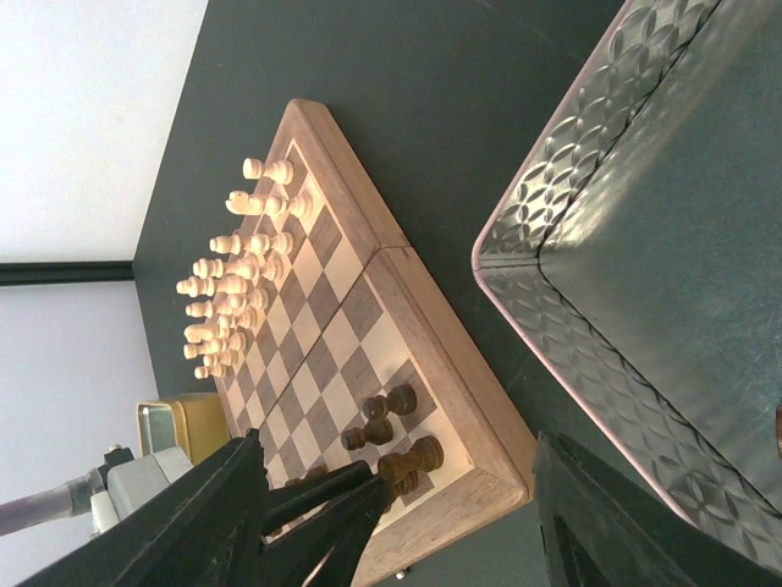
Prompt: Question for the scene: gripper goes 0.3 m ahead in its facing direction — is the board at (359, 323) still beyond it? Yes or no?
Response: no

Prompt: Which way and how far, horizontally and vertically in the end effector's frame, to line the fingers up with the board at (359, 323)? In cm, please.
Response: Move the gripper 2.1 cm left and 6.7 cm down.

